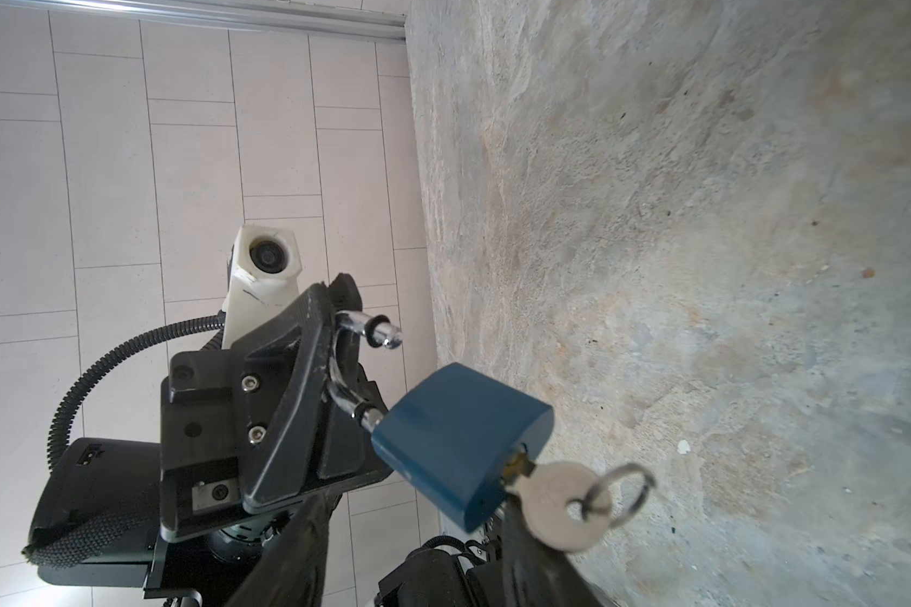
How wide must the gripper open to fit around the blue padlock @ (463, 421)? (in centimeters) 3.5 cm
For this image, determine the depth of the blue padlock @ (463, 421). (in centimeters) 9.9 cm
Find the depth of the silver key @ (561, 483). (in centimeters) 8.1 cm
